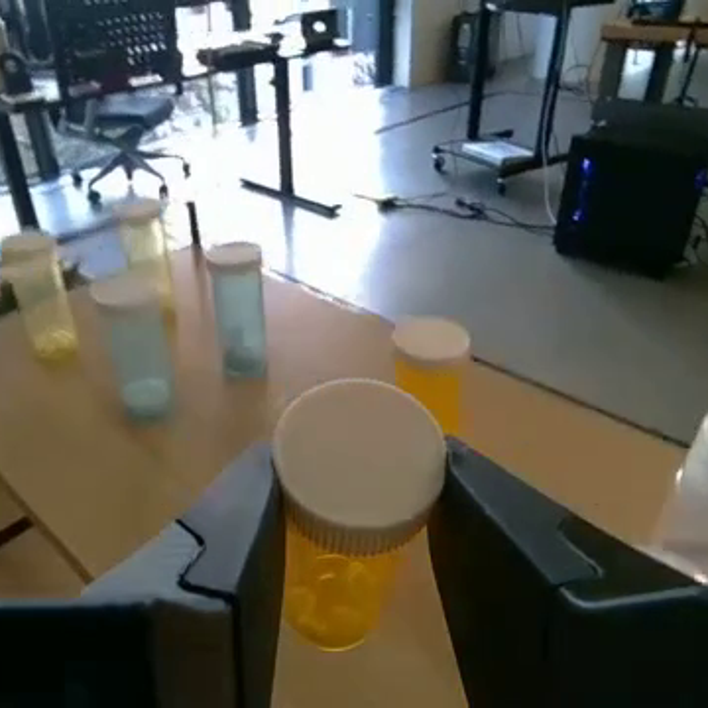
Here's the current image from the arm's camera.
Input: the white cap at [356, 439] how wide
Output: ~2.4 centimetres
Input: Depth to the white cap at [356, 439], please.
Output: ~9.3 centimetres
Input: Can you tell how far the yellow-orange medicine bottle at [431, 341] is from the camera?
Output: ~21.4 centimetres
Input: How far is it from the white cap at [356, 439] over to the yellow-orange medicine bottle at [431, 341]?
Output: ~12.7 centimetres
